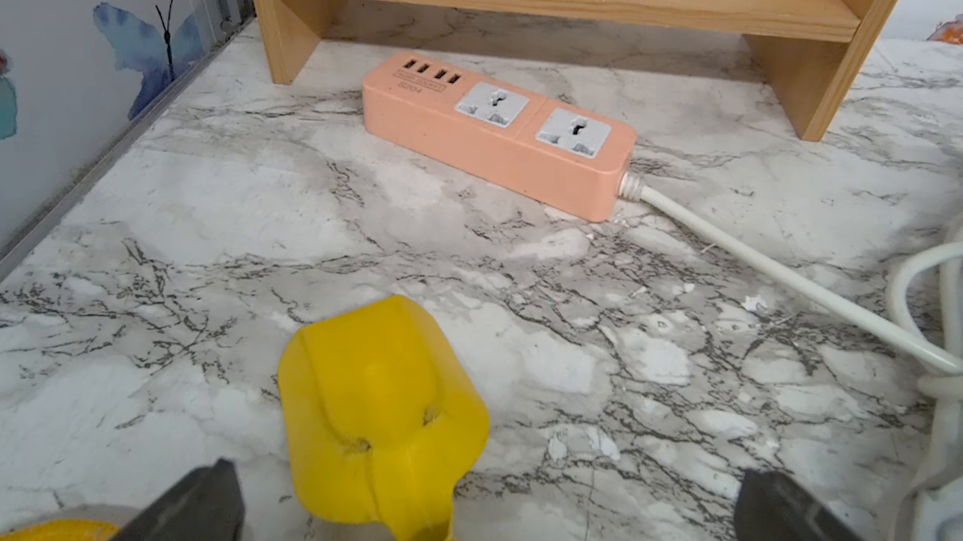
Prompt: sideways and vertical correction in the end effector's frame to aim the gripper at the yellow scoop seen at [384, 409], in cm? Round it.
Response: The sideways and vertical offset from the gripper's axis to the yellow scoop seen at [384, 409] is 3 centimeters left and 5 centimeters down.

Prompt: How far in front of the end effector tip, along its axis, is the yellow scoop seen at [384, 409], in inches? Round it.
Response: 3 inches or so.

